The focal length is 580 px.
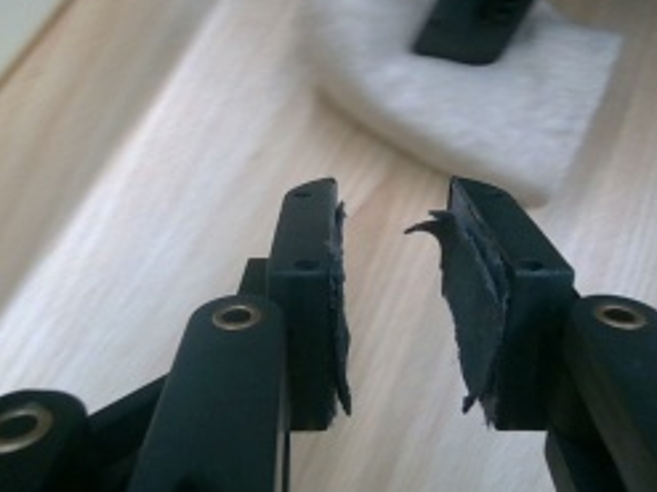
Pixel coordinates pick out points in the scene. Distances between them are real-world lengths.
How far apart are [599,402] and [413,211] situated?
103 mm

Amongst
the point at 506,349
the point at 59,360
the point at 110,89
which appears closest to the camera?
the point at 506,349

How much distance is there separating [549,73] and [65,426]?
0.156m

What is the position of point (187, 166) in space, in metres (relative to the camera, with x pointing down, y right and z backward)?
(-0.023, -0.041, -0.169)

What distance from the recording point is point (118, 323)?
0.503 feet

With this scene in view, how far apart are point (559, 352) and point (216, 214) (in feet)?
0.354

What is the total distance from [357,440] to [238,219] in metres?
0.067

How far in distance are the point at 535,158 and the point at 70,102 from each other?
0.451 ft

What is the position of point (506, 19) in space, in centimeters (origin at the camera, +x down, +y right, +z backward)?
(-6.1, 4.8, -15.2)

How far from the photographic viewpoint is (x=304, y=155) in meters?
0.170

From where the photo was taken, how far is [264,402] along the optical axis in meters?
0.062

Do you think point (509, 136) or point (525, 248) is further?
point (509, 136)

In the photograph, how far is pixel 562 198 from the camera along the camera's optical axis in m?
0.166

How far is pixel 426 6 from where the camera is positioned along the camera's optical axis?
0.167m

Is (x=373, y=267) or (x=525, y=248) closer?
(x=525, y=248)

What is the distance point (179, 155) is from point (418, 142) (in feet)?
0.228

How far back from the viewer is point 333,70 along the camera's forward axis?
0.170 metres

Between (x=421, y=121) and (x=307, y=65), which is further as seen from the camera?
(x=307, y=65)

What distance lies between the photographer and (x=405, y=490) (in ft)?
0.460

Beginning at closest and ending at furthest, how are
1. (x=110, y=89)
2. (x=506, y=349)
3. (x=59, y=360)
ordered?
(x=506, y=349) < (x=59, y=360) < (x=110, y=89)

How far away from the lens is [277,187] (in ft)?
0.546

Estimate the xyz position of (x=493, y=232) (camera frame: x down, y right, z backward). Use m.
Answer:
(-0.002, 0.026, -0.090)

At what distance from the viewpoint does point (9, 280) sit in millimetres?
157
